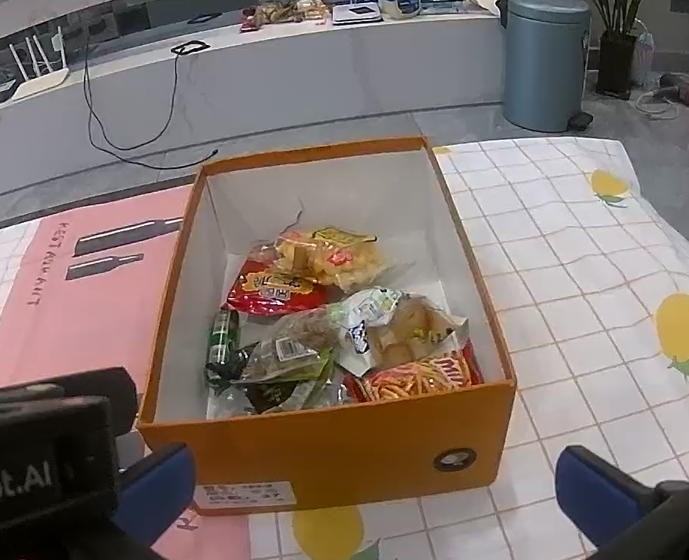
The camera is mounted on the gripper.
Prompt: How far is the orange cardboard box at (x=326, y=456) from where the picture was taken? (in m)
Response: 0.313 metres

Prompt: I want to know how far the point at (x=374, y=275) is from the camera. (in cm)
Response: 46.7 centimetres

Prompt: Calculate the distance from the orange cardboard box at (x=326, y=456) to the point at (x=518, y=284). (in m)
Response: 0.274 metres

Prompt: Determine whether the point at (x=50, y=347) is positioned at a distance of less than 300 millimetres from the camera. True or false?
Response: false

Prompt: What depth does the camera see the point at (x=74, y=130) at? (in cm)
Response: 157.2 centimetres

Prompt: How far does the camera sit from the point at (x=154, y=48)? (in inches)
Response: 63.1 inches

